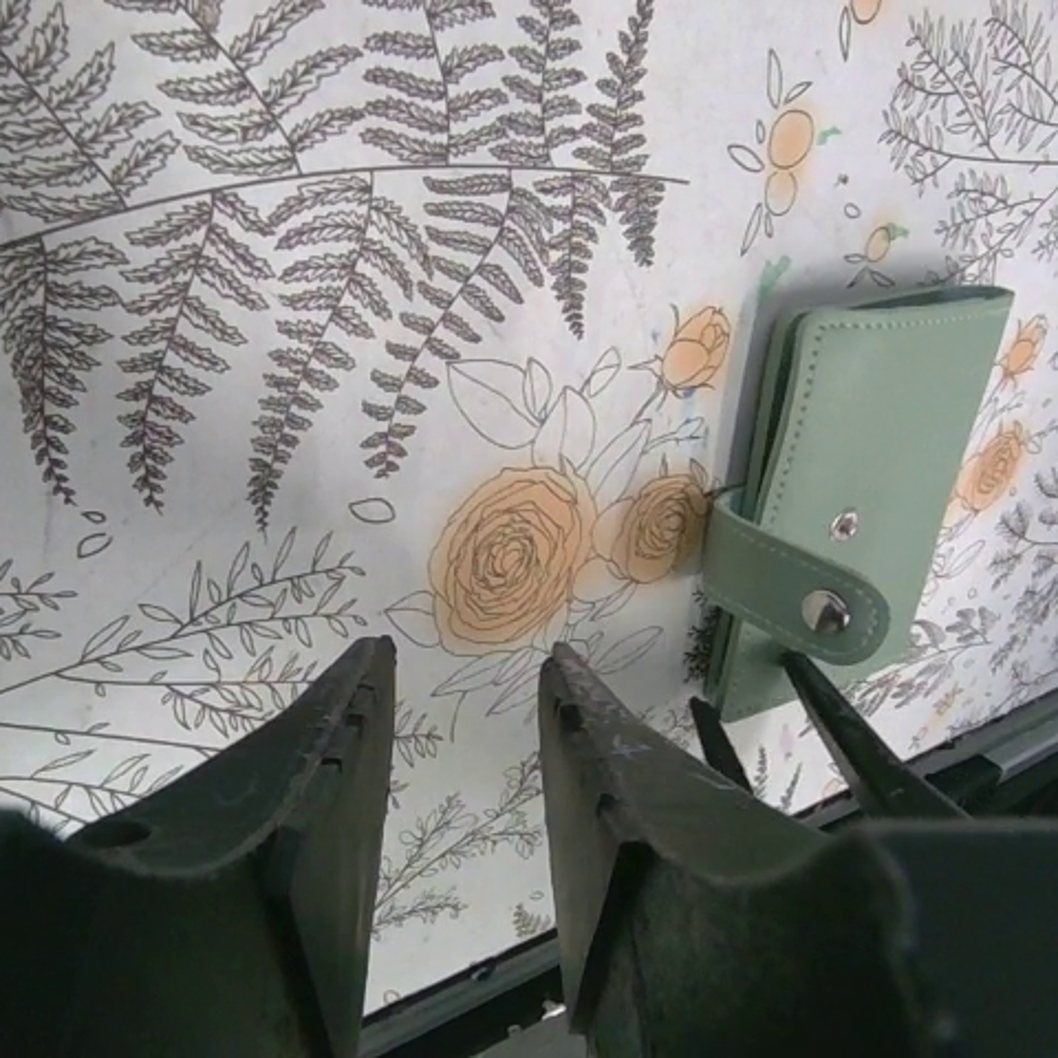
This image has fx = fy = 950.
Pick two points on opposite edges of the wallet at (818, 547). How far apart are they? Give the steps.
Physical size ≈ 10.6 cm
Opposite edges: (768, 709), (895, 299)
Apparent size = √((895 − 768)² + (709 − 299)²) = 429 px
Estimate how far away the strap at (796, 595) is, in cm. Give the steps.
Physical size ≈ 4.5 cm
Opposite edges: (706, 533), (877, 651)
Apparent size = √((877 − 706)² + (651 − 533)²) = 208 px
Distance = focal length × physical size ÷ apparent size = 950 × 4.5 ÷ 208 = 20.6 cm
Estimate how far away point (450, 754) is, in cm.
19.9
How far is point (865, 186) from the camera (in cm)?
20.3
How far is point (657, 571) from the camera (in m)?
0.214
